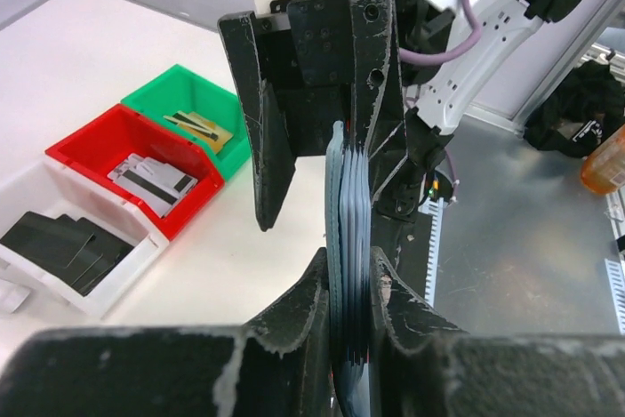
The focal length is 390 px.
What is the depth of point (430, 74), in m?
0.354
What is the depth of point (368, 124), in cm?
20.5
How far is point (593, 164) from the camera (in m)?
0.822
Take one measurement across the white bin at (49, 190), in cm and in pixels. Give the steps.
Physical size ≈ 12.9 cm
Opposite edges: (36, 283), (93, 183)
Apparent size = √((93 − 36)² + (283 − 183)²) = 115 px
